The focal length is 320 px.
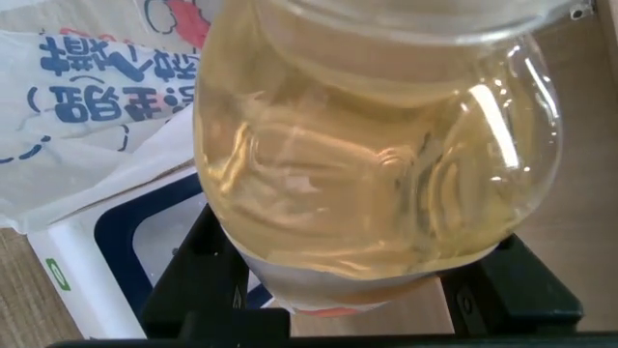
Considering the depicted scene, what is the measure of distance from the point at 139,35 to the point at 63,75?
0.203 ft

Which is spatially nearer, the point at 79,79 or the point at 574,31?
the point at 79,79

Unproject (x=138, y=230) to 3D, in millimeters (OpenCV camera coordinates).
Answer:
(-85, 29, 159)

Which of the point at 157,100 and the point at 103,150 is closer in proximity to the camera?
the point at 103,150

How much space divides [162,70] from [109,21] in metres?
0.043

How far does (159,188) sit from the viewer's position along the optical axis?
16.7 centimetres

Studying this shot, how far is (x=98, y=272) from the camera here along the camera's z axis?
0.147 m

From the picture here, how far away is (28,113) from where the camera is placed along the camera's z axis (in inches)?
6.75

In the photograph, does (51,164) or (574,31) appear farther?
(574,31)

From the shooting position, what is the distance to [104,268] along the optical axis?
0.148 m

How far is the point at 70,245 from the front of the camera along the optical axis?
0.471 feet

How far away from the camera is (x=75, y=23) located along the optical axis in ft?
0.644

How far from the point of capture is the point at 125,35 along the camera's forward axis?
8.56 inches

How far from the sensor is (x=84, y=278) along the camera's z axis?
5.75 inches

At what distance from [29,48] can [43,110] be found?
0.037 meters

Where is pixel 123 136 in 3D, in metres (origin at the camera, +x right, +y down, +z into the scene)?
(-0.099, -0.019, 0.169)

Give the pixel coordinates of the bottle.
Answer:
[376,145]

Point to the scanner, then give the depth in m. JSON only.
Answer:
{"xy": [106, 261], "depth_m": 0.148}
